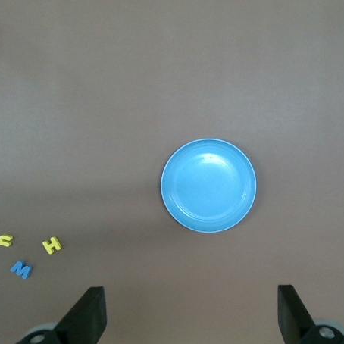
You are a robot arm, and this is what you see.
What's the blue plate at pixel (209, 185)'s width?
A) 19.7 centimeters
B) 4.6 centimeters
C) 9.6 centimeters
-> A)
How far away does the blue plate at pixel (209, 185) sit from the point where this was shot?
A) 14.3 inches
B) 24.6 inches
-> B)
